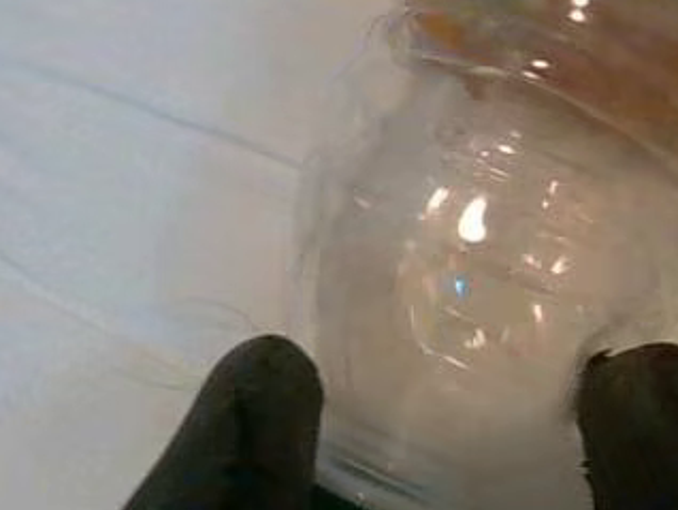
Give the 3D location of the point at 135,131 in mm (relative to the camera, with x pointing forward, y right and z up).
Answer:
(140, -32, 19)

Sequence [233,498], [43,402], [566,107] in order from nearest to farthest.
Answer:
[233,498] < [566,107] < [43,402]

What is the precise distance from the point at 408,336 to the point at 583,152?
0.104 ft

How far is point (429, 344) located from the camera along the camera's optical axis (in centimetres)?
10.9

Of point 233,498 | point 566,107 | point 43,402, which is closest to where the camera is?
point 233,498

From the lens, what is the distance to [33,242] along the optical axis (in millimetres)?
136

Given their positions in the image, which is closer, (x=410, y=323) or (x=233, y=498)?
(x=233, y=498)

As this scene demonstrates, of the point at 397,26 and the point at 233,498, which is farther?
the point at 397,26

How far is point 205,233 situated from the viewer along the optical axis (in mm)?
130

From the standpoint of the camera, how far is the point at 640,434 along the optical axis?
0.078 meters

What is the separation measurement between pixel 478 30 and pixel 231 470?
0.203 ft

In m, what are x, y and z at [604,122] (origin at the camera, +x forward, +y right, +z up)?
(0.104, 0.032, 0.016)

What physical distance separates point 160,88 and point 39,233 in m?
0.030

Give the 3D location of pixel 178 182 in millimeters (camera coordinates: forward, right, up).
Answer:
(134, -25, 11)

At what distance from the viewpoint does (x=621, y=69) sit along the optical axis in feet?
0.329

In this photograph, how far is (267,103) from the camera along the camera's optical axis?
135 mm

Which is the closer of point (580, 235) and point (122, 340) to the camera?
point (580, 235)

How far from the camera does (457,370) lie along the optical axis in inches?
4.25

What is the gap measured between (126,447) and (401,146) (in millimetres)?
57

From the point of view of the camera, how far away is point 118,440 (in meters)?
0.122

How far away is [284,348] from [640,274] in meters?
0.046

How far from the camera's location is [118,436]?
0.400 ft
